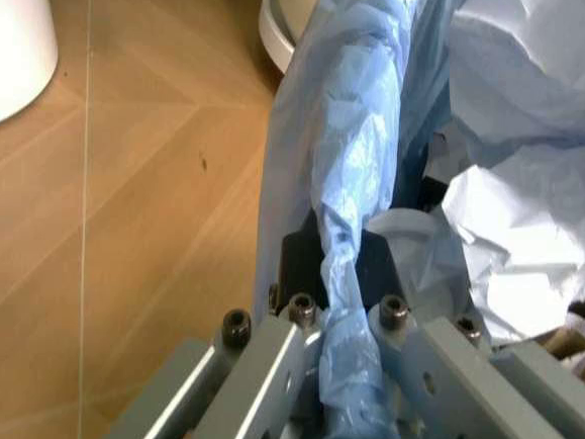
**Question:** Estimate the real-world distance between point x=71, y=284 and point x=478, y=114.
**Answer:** 19.8 in

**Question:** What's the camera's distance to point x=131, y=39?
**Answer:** 27.0 in

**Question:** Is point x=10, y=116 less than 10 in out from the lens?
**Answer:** No

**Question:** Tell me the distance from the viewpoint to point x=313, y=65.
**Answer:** 5.9 in

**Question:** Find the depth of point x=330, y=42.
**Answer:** 5.8 in

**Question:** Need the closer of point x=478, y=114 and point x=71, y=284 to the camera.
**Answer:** Point x=478, y=114

